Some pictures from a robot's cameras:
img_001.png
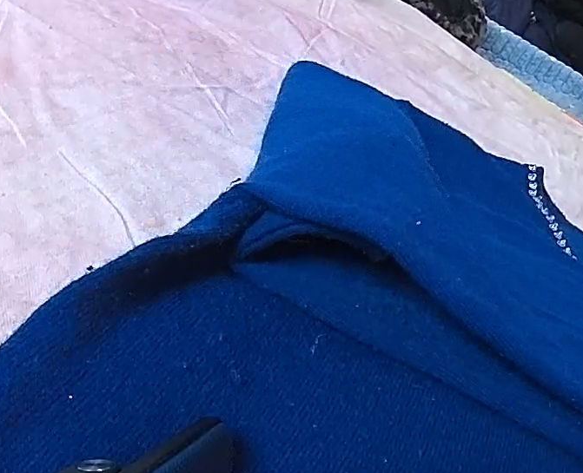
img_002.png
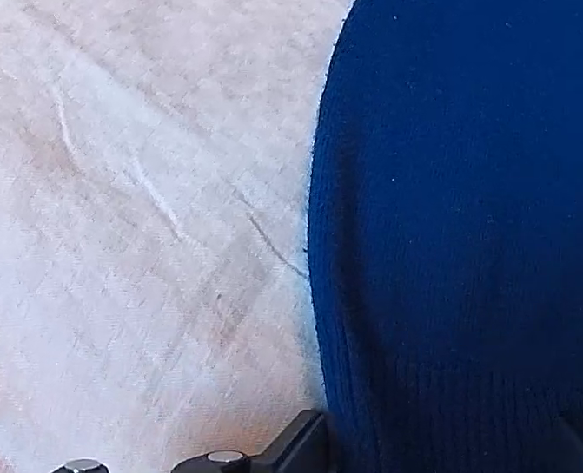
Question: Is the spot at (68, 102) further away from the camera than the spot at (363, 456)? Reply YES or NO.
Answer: YES.

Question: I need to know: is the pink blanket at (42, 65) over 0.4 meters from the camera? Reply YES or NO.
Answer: NO.

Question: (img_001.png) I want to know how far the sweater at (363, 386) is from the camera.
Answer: Approximately 0.171 meters.

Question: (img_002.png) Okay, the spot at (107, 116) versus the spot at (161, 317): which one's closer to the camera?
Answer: The spot at (161, 317).

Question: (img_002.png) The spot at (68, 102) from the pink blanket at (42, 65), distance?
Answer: Approximately 0.019 meters.

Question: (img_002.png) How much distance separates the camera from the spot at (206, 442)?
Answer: Approximately 0.146 meters.

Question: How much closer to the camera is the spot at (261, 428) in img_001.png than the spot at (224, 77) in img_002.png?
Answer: 0.062 meters.

